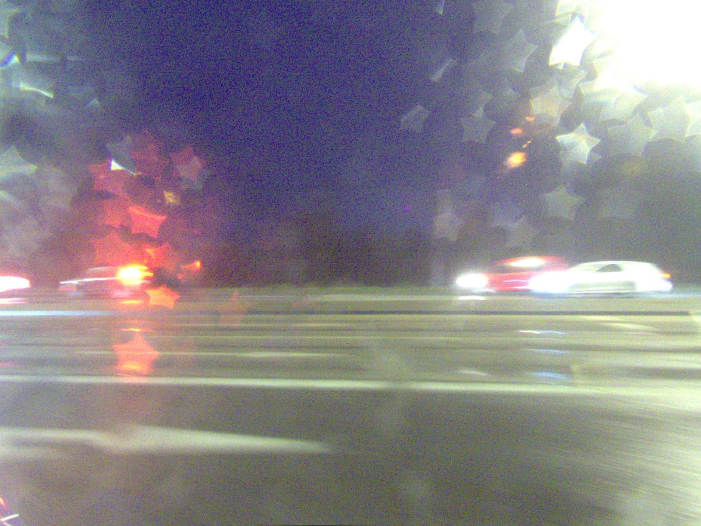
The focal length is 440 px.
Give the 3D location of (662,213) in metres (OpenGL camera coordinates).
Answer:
(23.68, 3.67, -35.03)

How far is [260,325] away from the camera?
396 inches

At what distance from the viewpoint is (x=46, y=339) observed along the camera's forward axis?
27.0 ft

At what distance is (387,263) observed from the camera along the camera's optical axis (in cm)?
3467

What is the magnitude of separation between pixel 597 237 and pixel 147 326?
121 ft

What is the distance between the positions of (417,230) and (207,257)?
29.5 m

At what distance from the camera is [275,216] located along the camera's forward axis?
137 feet

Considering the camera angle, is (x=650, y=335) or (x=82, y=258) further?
(x=82, y=258)

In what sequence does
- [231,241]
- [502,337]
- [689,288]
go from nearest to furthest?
[502,337] < [689,288] < [231,241]

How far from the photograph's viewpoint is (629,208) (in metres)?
37.7

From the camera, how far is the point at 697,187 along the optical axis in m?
33.1

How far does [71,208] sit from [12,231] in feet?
32.1

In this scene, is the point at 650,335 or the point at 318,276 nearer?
the point at 650,335

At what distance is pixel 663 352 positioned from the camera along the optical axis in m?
6.72

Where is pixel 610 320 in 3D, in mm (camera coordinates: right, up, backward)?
(5663, -1230, -9995)

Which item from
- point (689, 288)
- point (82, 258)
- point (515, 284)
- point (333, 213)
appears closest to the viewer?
point (515, 284)

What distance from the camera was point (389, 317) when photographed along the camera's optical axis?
11.2 metres

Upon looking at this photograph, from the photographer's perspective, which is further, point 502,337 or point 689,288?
point 689,288

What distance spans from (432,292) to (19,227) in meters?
39.7

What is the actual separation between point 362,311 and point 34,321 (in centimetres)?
858

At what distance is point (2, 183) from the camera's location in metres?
40.3

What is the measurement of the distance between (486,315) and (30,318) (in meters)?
12.2

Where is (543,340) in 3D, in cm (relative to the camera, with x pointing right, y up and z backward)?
(331, -130, -777)
